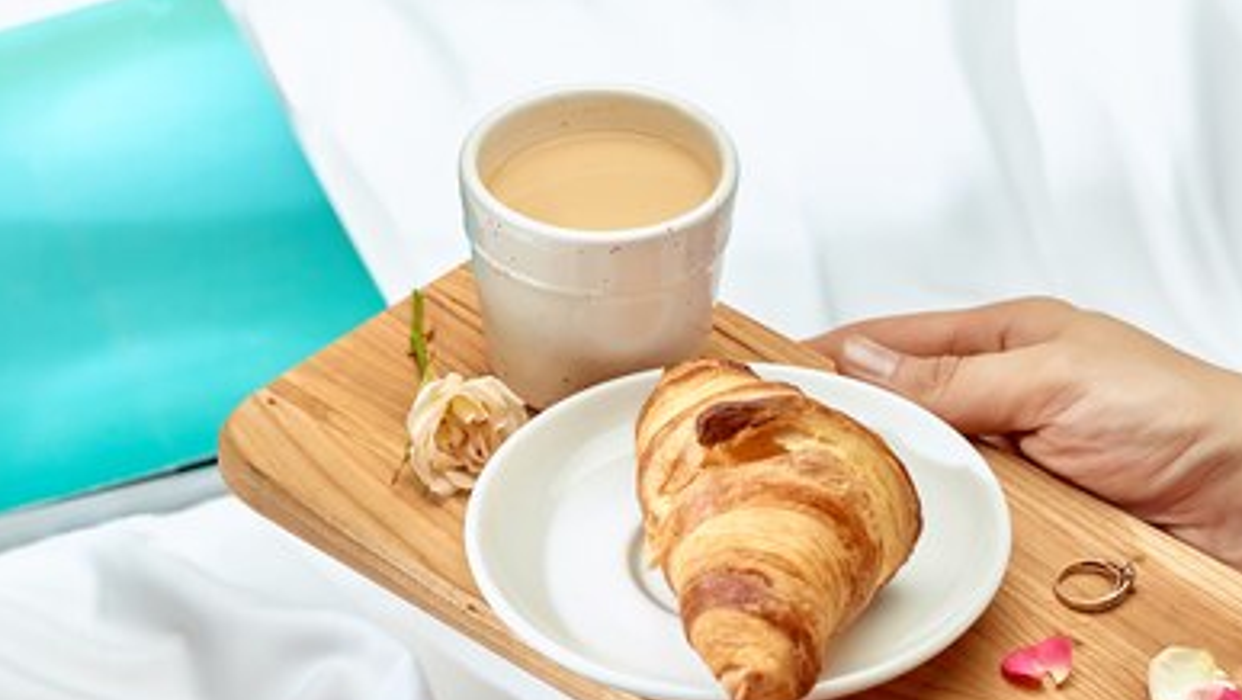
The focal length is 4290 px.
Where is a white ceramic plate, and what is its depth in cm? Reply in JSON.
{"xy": [633, 611], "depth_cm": 116.4}
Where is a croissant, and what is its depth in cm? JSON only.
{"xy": [765, 521], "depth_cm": 111.6}
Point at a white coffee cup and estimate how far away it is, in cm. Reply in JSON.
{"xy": [582, 264], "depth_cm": 118.6}
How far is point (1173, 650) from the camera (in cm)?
117.0
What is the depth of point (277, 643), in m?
1.278
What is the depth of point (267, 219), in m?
1.470
